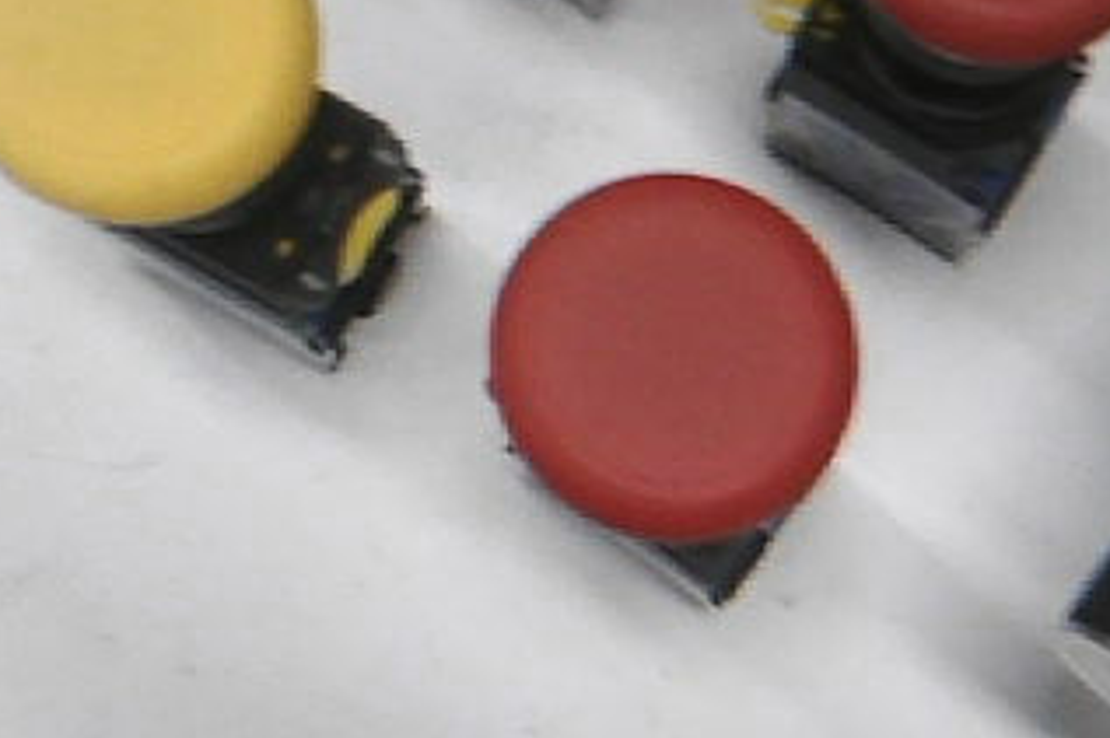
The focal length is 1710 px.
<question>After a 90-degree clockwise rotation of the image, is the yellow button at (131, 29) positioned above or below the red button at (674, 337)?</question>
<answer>above</answer>
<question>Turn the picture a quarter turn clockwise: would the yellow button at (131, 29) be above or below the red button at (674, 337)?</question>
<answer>above</answer>
